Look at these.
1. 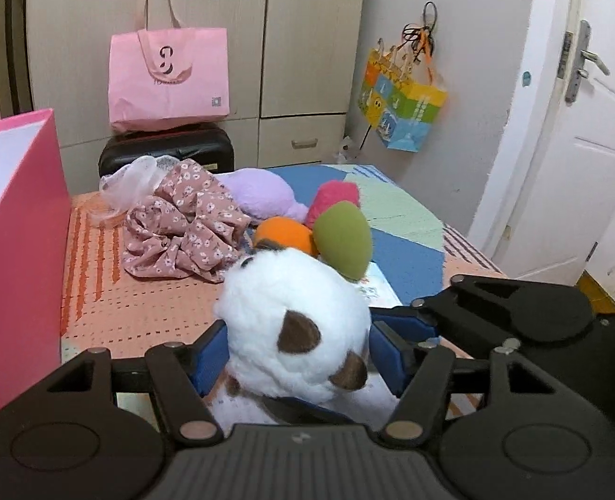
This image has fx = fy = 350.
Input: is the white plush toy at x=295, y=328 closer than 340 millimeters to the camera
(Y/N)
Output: Y.
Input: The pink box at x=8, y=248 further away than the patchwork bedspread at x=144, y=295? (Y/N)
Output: N.
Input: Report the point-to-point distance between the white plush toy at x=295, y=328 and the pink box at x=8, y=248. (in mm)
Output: 148
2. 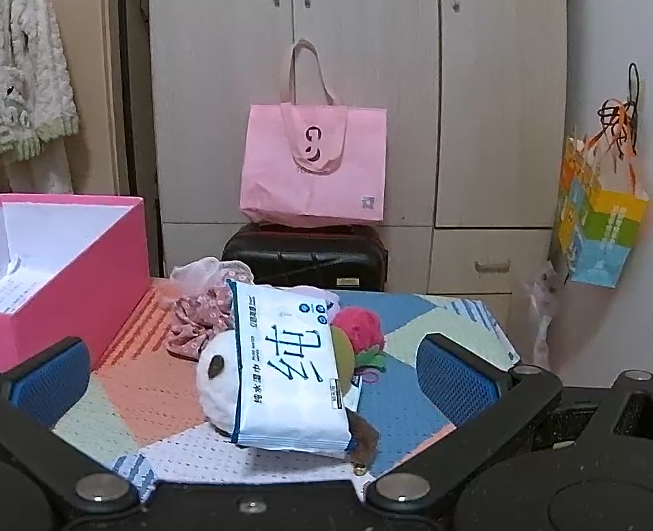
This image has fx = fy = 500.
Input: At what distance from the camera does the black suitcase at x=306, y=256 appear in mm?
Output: 1074
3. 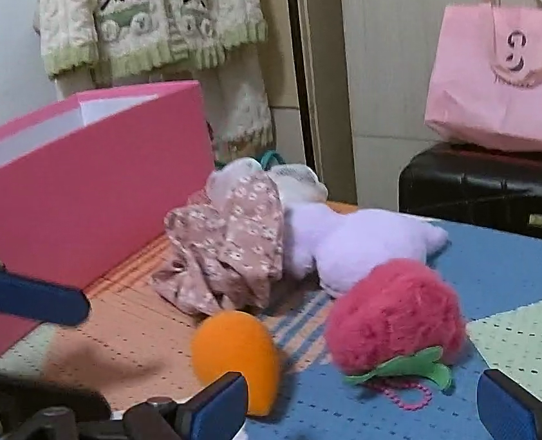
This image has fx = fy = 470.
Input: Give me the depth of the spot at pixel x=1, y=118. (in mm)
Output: 1401
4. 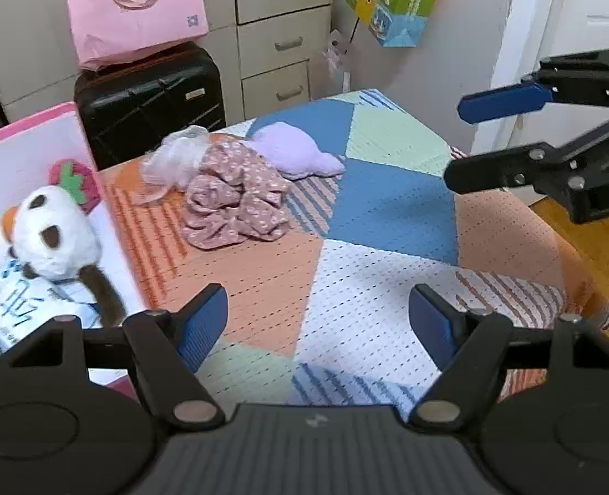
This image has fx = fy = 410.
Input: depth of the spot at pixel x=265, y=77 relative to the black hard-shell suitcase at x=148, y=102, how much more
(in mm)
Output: 407
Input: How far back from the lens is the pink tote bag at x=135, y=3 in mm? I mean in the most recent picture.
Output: 749
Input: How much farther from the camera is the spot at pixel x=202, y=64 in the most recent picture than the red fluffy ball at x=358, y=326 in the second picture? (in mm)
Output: 453
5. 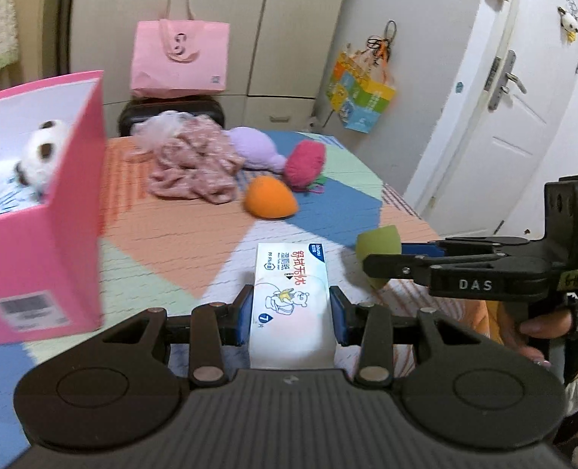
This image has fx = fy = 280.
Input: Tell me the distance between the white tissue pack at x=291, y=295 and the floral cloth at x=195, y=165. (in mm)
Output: 200
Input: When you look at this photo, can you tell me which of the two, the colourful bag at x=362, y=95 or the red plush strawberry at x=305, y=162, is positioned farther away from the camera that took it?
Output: colourful bag
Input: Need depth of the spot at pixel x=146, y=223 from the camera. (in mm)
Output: 244
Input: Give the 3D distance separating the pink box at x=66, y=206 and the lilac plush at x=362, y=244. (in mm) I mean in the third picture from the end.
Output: 204
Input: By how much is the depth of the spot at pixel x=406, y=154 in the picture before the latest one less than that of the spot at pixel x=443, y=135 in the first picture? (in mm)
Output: 370
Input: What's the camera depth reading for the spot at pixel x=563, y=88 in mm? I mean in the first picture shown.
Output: 603
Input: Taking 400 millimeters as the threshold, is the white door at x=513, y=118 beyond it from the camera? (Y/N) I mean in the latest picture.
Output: Y.
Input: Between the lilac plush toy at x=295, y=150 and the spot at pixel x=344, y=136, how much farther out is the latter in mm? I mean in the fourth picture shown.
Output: 69
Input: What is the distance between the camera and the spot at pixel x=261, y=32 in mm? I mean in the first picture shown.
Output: 904
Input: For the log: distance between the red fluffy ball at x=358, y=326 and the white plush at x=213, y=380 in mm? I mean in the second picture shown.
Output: 138
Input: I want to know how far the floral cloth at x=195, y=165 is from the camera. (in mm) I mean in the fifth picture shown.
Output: 282
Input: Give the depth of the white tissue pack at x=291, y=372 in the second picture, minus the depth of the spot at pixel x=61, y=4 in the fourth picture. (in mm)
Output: -403
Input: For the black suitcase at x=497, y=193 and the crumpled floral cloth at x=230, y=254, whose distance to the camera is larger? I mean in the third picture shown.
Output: black suitcase
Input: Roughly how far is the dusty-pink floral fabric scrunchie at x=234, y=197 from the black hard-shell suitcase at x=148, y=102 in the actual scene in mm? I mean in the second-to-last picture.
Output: 619
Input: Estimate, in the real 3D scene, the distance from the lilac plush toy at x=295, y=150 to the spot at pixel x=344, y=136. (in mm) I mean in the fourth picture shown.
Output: 95
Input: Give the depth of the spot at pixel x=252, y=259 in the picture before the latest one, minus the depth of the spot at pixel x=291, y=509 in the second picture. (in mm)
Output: 309
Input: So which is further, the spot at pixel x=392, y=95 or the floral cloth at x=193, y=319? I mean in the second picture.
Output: spot at pixel x=392, y=95
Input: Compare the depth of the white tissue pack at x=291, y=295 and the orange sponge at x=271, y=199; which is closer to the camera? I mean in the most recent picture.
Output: white tissue pack
